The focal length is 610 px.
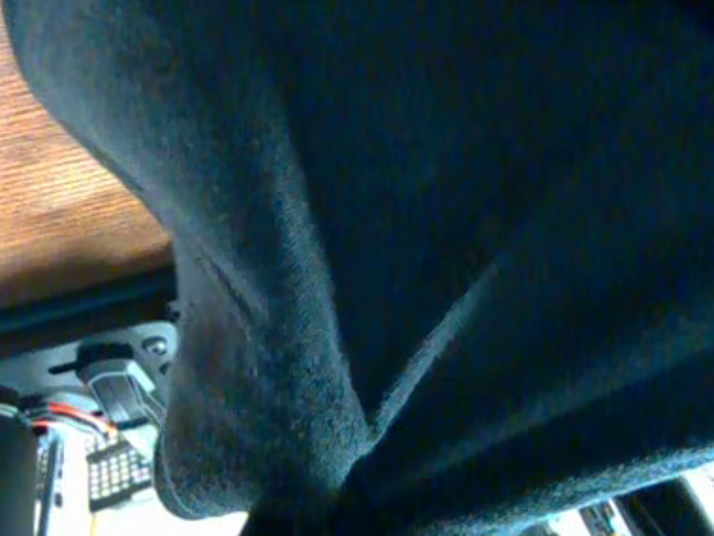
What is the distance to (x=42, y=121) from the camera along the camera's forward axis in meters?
0.179

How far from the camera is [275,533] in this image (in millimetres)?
69

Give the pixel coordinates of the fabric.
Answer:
(506, 181)

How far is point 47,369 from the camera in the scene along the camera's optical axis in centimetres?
23.1

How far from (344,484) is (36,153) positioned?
159 mm

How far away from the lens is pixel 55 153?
18.9 cm

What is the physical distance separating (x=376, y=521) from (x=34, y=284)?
0.204 m

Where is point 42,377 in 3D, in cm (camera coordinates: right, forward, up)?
(-12.5, 23.3, -4.3)

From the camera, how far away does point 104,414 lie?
26.7 cm

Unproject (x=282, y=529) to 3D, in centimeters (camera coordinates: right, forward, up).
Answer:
(-0.9, 7.0, -3.0)

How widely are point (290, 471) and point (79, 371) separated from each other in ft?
0.602

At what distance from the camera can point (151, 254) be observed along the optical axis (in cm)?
23.5

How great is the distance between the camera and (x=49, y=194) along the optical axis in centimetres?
20.0

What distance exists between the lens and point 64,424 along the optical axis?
26.5 centimetres

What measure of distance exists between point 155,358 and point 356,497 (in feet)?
0.609
